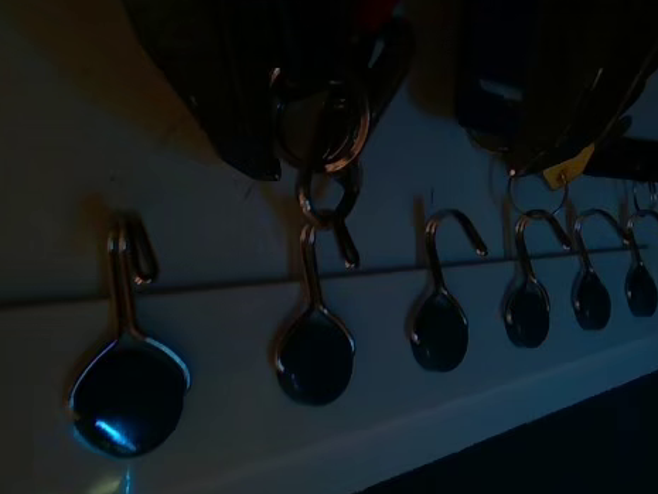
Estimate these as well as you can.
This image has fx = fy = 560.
How far is point x=174, y=375 from me, looking through this camera? I'd say 10.7 centimeters.
What's the range from the camera to point x=317, y=331? Around 12.8 centimeters.
Between point x=464, y=142 and point x=497, y=309, what's the distance? Straight line: 5.2 centimeters.
Is it the case that point x=214, y=370 is closer to the camera than point x=497, y=309? Return a boolean. true
